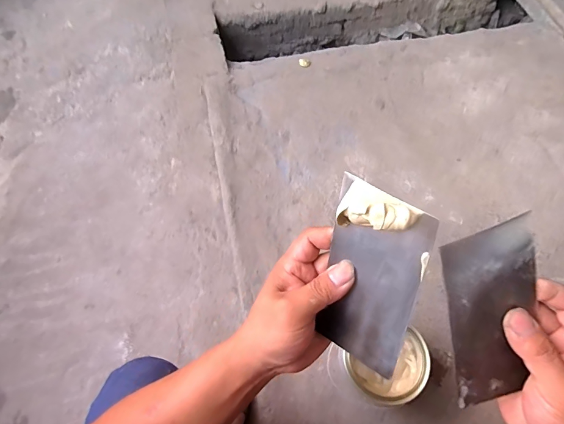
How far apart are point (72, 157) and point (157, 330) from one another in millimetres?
708

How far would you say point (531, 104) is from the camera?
3.542 feet

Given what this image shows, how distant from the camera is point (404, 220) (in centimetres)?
21.8

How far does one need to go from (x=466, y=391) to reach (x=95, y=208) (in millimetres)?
1092

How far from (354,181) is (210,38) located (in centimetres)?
124.2

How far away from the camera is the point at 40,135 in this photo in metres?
1.32

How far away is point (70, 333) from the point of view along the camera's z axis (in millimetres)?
921

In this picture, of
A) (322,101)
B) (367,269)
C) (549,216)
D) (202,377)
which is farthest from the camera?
(322,101)

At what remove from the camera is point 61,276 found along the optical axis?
1008mm

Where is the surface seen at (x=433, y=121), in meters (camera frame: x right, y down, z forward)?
(0.459, -0.272, 1.052)

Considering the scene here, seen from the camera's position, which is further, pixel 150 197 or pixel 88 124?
pixel 88 124

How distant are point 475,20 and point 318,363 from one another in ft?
5.01

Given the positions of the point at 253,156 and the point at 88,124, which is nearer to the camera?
the point at 253,156

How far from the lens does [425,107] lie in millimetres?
1086

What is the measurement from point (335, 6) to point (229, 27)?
0.42 meters

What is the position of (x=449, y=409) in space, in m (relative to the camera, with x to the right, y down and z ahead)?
(0.362, 0.425, 0.744)

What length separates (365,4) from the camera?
138.7 cm

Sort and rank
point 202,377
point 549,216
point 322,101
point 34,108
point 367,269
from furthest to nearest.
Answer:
1. point 34,108
2. point 322,101
3. point 549,216
4. point 202,377
5. point 367,269

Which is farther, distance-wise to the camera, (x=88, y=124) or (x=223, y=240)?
(x=88, y=124)

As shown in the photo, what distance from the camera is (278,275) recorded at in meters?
0.28

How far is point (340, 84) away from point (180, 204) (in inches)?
25.63

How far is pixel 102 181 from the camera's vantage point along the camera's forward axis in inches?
42.99

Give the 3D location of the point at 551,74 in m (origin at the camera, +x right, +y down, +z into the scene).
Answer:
(0.858, -0.438, 1.111)
